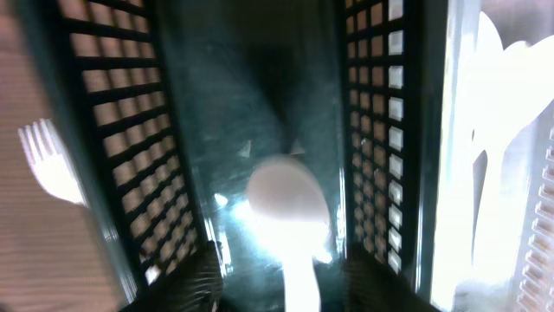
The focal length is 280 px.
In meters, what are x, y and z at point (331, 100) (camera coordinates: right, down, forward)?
(0.032, -0.034, 0.172)

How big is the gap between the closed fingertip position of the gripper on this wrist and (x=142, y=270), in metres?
0.062

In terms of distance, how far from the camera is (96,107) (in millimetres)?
101

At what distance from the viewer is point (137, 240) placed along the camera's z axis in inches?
4.57

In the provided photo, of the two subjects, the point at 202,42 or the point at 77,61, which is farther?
the point at 202,42

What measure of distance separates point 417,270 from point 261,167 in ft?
0.341

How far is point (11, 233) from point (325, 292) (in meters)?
0.230

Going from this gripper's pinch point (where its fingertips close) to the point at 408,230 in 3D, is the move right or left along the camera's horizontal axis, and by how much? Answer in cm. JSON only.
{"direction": "right", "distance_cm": 5.5}

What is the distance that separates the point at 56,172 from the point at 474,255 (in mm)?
303

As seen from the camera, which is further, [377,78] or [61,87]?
[377,78]

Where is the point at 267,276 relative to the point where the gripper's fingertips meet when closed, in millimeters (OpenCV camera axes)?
(-7, 54, 111)

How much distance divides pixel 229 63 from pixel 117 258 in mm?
113

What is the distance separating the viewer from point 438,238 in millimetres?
108

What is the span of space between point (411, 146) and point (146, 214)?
11.5 centimetres

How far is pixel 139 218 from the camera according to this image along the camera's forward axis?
0.393 ft

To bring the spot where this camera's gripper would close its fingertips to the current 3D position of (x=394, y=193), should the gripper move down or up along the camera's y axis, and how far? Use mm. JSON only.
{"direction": "up", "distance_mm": 18}

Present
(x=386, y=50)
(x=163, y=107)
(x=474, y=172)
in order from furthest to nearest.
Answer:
(x=474, y=172), (x=163, y=107), (x=386, y=50)

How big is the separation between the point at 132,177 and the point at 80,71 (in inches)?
1.76

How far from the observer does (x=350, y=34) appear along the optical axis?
0.143 meters

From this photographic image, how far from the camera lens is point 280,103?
17.1 cm

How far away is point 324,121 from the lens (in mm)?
176

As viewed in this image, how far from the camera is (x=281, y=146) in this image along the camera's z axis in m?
0.180

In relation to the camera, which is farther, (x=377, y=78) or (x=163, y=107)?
(x=163, y=107)

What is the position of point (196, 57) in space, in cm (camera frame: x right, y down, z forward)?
(-4.7, -5.7, 16.1)

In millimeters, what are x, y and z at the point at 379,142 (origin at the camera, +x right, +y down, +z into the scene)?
(46, -6, 128)

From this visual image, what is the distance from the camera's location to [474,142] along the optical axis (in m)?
0.179

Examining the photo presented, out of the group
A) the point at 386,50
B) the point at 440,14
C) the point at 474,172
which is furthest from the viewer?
the point at 474,172
